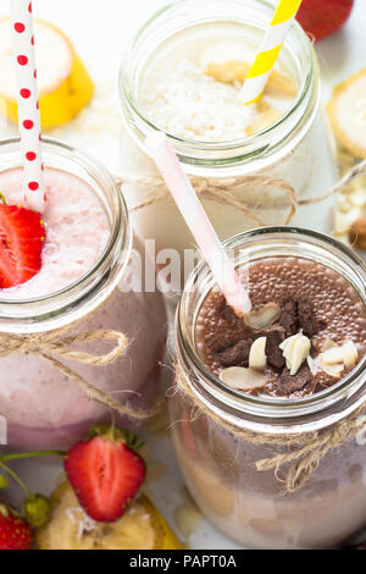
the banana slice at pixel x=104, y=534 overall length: 4.9 cm
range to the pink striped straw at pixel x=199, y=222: 44.6 cm
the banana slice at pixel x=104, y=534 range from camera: 53.7 cm
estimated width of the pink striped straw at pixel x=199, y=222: 0.6 cm
